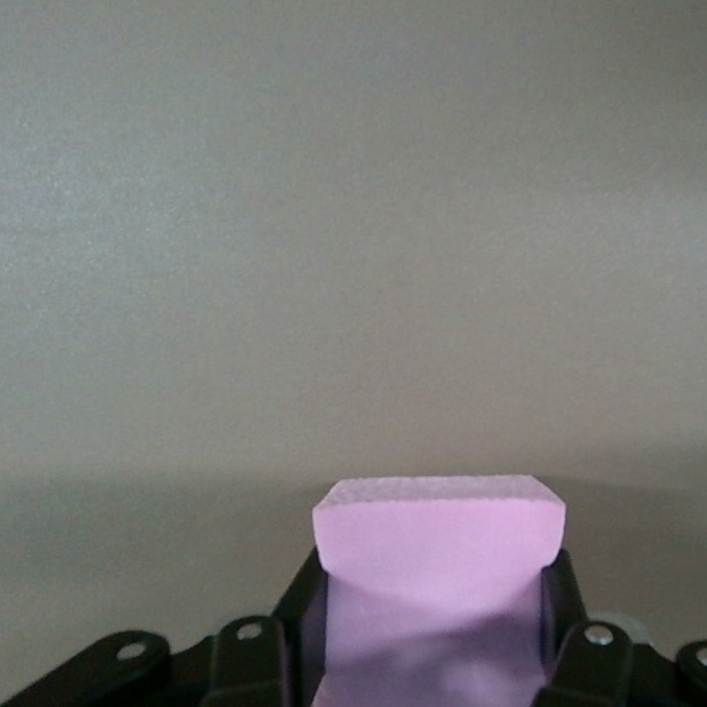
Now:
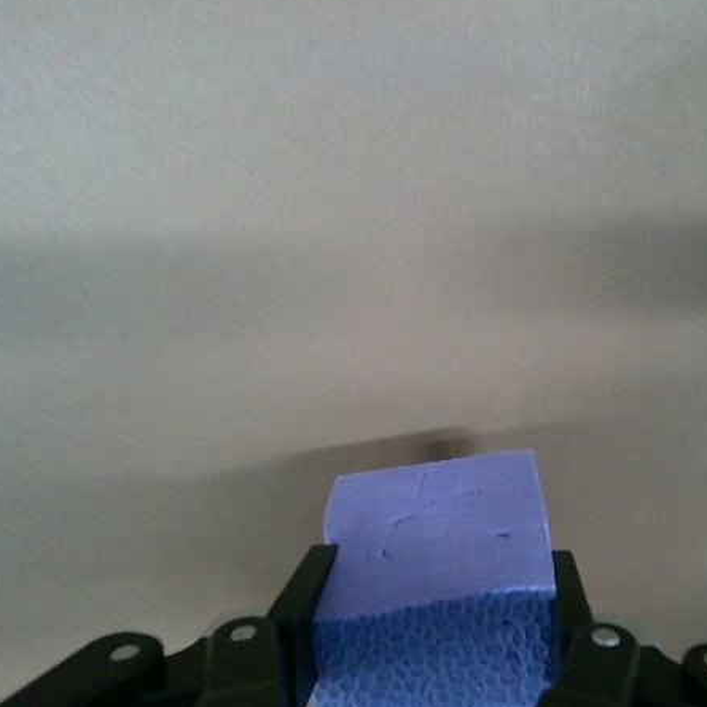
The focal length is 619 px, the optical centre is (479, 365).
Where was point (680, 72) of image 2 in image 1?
out of view
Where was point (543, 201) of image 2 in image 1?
out of view
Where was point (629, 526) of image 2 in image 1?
[619, 121]
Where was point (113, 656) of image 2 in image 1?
on the gripper
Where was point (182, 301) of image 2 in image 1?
out of view
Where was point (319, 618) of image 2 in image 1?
on the gripper
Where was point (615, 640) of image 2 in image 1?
on the gripper
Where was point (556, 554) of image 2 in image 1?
on the gripper
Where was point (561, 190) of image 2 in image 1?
out of view
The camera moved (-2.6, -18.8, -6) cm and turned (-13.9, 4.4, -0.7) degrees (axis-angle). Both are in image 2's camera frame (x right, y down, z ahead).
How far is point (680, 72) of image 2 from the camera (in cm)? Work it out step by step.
Match in image 1: out of view, so can't triangulate
Depth ≈ 19.3 cm
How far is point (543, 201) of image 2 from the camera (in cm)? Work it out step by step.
Match in image 1: out of view, so can't triangulate
Depth ≈ 20.0 cm
